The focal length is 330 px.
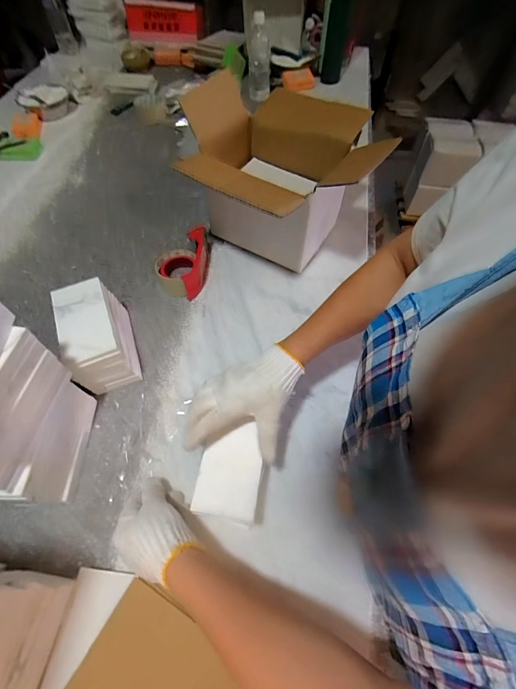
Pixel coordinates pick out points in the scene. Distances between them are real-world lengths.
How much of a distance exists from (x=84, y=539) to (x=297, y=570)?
0.276m

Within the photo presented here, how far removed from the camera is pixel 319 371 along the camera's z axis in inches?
21.35

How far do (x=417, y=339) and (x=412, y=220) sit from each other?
2067 mm

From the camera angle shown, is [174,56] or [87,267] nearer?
[87,267]

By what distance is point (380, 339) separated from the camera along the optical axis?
0.835 feet

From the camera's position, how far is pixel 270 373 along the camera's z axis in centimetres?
40.8

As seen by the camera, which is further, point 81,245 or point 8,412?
point 81,245

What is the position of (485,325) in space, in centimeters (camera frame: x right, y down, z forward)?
(13.1, -1.1, 19.0)

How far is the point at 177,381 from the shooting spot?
0.549 meters

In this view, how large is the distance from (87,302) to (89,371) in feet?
0.374

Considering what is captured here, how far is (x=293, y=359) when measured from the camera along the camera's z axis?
15.99 inches

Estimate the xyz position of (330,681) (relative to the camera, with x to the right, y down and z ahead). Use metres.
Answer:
(0.050, 0.234, 0.229)

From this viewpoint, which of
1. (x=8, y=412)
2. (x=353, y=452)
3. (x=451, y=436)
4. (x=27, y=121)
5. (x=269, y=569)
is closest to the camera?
(x=451, y=436)

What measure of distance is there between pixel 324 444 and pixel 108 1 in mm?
2173

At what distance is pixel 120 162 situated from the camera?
3.102 feet

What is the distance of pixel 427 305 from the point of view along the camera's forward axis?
0.230m

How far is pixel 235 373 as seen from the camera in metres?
0.429

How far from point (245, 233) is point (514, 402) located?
1.745ft

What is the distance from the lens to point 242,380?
1.360 ft

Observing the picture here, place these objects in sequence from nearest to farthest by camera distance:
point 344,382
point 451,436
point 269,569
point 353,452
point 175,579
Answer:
point 451,436, point 353,452, point 175,579, point 269,569, point 344,382

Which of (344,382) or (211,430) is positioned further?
(344,382)

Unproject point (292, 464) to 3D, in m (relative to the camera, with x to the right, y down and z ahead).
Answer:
(0.049, 0.170, 0.468)

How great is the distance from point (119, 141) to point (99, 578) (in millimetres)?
1127
